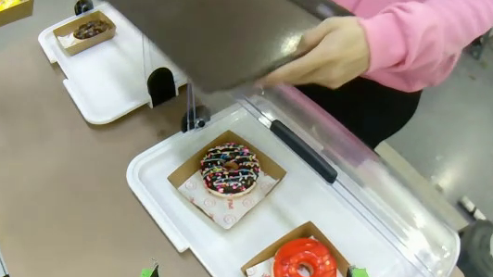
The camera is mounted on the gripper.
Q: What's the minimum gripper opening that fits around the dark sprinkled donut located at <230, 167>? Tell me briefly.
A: 0.090 m, roughly.
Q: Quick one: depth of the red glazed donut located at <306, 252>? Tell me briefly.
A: Maybe 0.451 m.
